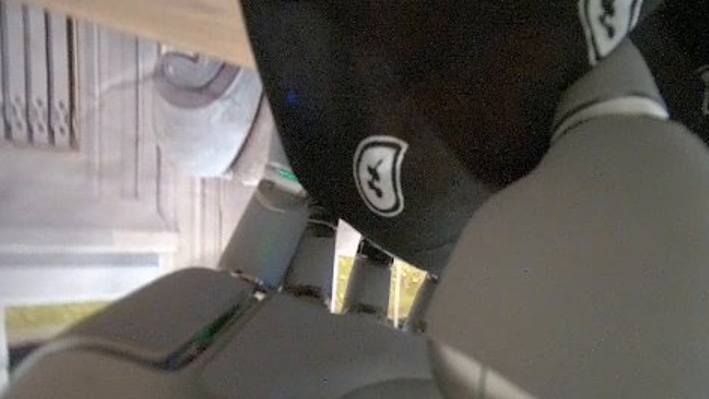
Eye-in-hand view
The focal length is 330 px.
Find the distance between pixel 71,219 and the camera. Relative to the camera, pixel 71,219 sits at a depth of 33.2 cm.
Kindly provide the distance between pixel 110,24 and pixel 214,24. As the crow flies, pixel 110,24 to pixel 214,24 is 9.4 cm.
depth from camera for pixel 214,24 Pixel 214,24 sits 27.4 cm from the camera.
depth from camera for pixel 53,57 Pixel 53,57 is at a depth of 33.0 cm.
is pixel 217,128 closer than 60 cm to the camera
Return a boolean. True
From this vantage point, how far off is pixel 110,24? Seen from the camera, pixel 110,24 lies at a depth of 30.8 cm.
